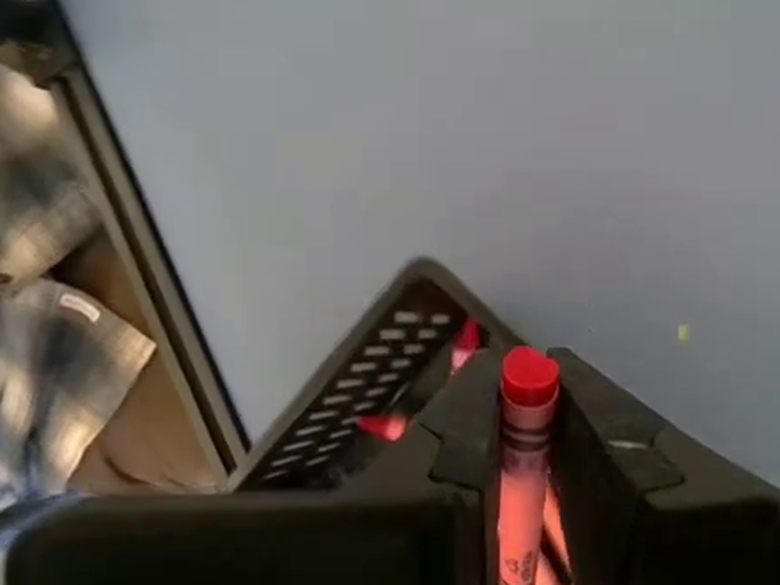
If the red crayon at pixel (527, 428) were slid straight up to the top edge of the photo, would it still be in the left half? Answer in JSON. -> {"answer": "no"}
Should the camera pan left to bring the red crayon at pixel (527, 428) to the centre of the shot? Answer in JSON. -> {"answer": "no"}
